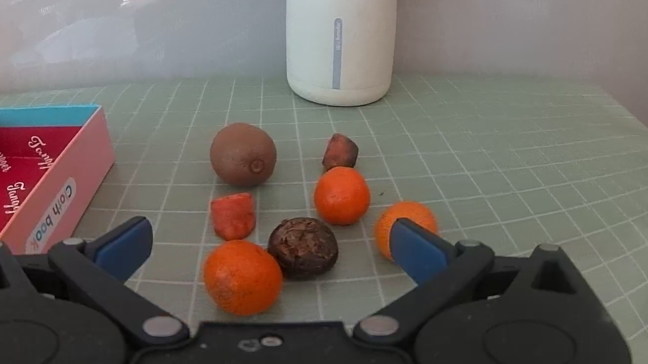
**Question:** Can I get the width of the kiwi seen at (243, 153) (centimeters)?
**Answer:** ~5.1 cm

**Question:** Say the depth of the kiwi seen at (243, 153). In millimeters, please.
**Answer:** ~263 mm

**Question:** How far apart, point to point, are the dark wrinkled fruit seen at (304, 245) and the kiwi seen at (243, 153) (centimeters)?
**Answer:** ~8.8 cm

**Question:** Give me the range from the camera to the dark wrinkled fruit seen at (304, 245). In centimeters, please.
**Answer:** ~20.1 cm

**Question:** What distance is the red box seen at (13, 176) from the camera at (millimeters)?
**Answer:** ~289 mm

